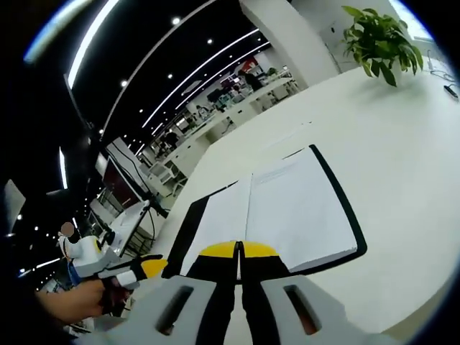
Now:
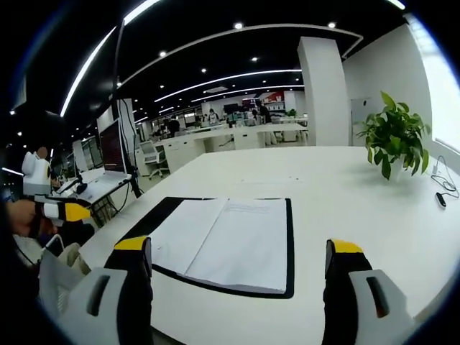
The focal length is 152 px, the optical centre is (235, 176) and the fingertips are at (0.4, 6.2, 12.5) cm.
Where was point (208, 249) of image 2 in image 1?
[254, 235]
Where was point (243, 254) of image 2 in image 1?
[294, 224]
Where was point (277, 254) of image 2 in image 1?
[329, 207]
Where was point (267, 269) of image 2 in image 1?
[327, 230]
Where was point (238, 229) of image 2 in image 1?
[277, 199]
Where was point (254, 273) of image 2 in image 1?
[317, 240]
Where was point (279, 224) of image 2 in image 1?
[316, 173]
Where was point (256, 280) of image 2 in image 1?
[322, 250]
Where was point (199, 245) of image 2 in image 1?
[243, 236]
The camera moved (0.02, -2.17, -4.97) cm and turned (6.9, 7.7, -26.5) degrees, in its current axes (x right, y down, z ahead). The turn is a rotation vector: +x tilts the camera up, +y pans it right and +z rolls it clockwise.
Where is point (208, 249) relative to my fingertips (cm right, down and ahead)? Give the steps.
Match in image 1: (254, 235)
Lens distortion: small
Corrected for the turn = (254, 235) rotated by (-6.9, -7.7, 26.5) degrees = (200, 255)
Disparity in x = 200 - 208 = -8 px, too small to triangulate
Depth by eye: about 30.3 cm
Right of the camera: about -6.0 cm
Down from the camera: about 15.9 cm
Offset = (right, down, depth) - fingertips = (-6.0, 15.9, 30.3) - (0.4, 6.2, 12.5) = (-6.4, 9.7, 17.8) cm
Is that point where the fingertips would close? no
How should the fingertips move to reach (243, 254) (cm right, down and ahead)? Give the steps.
Match in image 1: (294, 224)
Lens distortion: small
Corrected for the turn = (294, 224) rotated by (-6.9, -7.7, 26.5) degrees = (243, 260)
Disparity in y = 260 - 254 = 6 px, too small to triangulate
Depth by eye: about 27.9 cm
Right of the camera: about 1.5 cm
Down from the camera: about 15.7 cm
Offset = (right, down, depth) - fingertips = (1.5, 15.7, 27.9) - (0.4, 6.2, 12.5) = (1.1, 9.5, 15.4) cm
Is that point where the fingertips would close? no
